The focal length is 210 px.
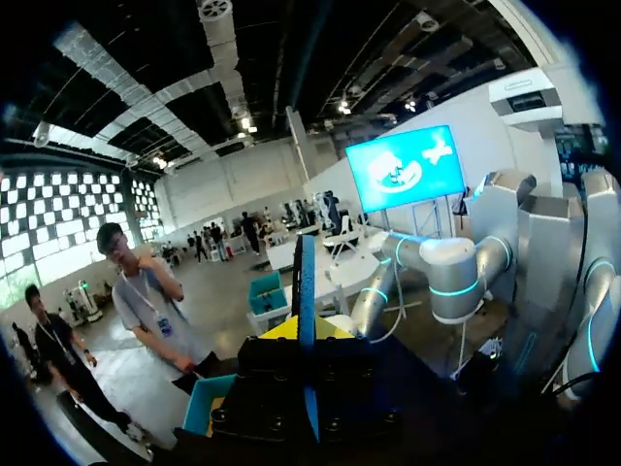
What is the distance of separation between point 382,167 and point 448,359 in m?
1.779

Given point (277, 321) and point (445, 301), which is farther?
point (277, 321)

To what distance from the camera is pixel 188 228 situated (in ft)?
25.318

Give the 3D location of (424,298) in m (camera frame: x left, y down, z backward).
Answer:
(-1.375, 0.724, -2.097)

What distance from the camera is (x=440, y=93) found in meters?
4.222

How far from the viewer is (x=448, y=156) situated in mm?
1437

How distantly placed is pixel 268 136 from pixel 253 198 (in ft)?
8.717

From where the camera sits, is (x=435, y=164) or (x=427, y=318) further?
(x=427, y=318)

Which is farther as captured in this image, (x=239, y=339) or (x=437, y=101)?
(x=437, y=101)

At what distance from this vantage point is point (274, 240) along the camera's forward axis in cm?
442.6

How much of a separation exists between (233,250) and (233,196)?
2255 millimetres

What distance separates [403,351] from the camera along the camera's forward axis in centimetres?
72.3

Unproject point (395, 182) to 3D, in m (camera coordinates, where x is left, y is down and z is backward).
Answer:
(-0.784, -0.507, -1.705)

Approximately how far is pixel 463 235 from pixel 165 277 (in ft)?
11.085

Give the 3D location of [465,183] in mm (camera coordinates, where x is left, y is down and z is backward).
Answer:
(-2302, -807, -2305)

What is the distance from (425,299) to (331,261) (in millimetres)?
2096

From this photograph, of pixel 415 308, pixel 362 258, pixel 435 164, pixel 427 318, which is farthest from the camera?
pixel 362 258

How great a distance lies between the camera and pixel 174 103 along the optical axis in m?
3.800

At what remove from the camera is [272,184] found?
7.954 metres

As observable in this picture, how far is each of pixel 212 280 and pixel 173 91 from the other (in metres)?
5.198

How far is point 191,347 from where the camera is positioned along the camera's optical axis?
973mm

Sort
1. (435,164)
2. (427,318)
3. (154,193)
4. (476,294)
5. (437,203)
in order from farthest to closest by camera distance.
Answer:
(154,193) → (437,203) → (427,318) → (435,164) → (476,294)

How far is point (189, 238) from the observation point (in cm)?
768.3
